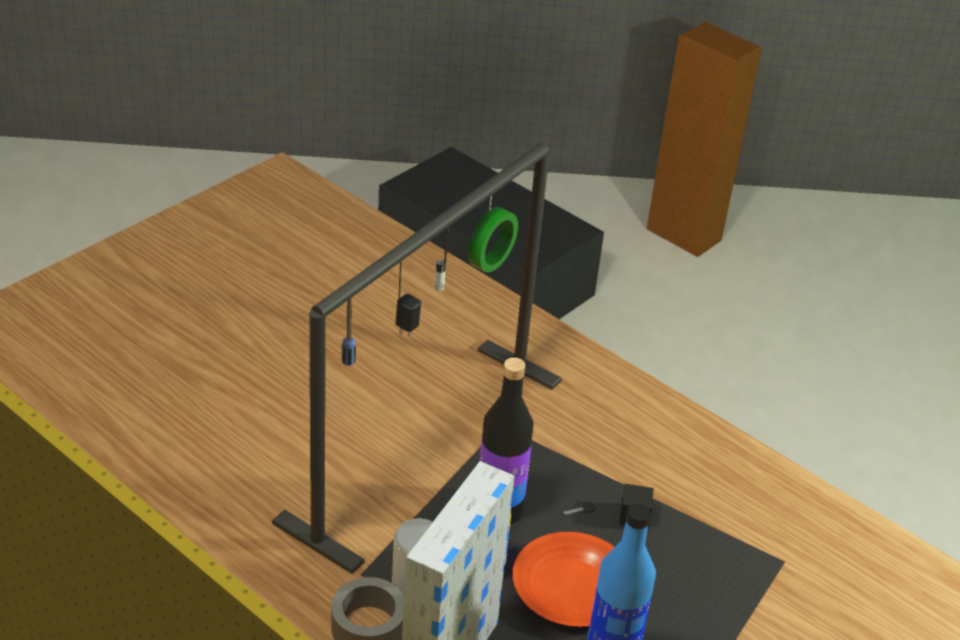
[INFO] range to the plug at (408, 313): 7.1 feet
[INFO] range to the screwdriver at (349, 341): 6.9 feet
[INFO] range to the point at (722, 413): 13.1 feet
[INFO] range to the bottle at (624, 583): 6.6 feet
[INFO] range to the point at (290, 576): 7.3 feet
